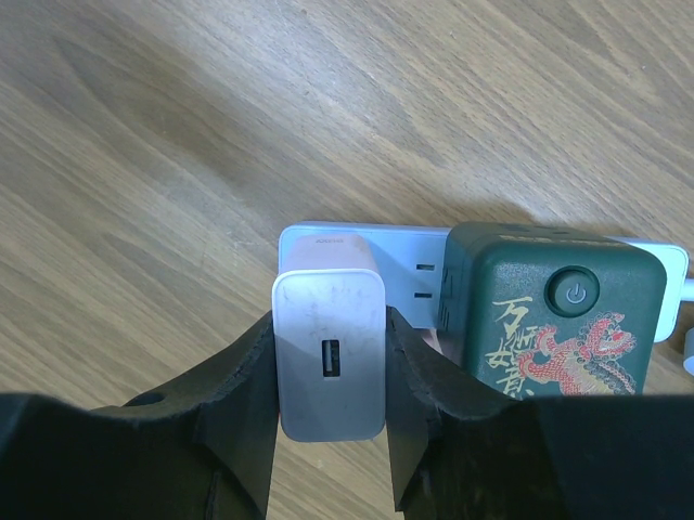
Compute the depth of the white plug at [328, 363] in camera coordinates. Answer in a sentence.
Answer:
In camera coordinates, the white plug at [328, 363] has a depth of 12.4 cm.
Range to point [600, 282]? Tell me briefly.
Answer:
The image puts point [600, 282] at a depth of 12.4 cm.
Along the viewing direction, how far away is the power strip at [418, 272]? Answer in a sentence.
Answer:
The estimated depth of the power strip at [418, 272] from the camera is 18.6 cm.
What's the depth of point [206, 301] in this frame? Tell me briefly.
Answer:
In camera coordinates, point [206, 301] has a depth of 22.6 cm.
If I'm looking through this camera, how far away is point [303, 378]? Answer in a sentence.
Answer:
The estimated depth of point [303, 378] from the camera is 12.3 cm.
